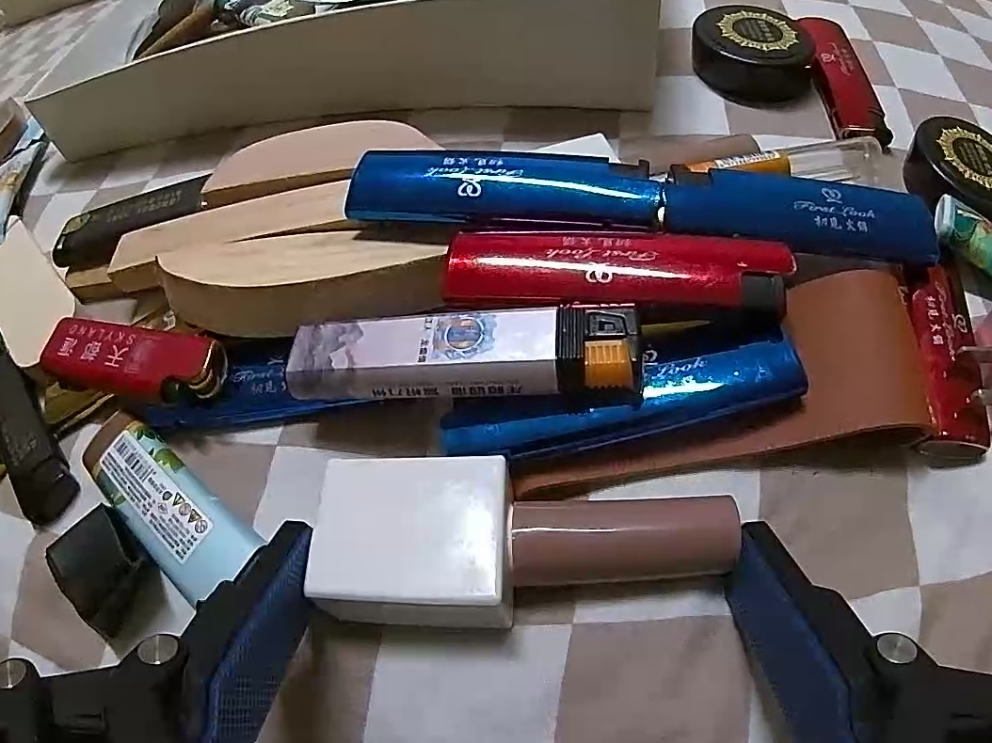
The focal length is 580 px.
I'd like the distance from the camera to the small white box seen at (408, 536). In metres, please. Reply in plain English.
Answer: The camera is separated from the small white box seen at (408, 536) by 0.103m.
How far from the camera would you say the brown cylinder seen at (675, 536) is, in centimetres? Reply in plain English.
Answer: The brown cylinder seen at (675, 536) appears at a camera distance of 10.3cm.
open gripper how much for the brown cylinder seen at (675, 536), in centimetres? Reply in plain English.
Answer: The real-world width of the brown cylinder seen at (675, 536) is close to 1.5cm.
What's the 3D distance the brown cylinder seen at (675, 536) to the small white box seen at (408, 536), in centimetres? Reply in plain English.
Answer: From the brown cylinder seen at (675, 536) to the small white box seen at (408, 536) it is 4.9cm.
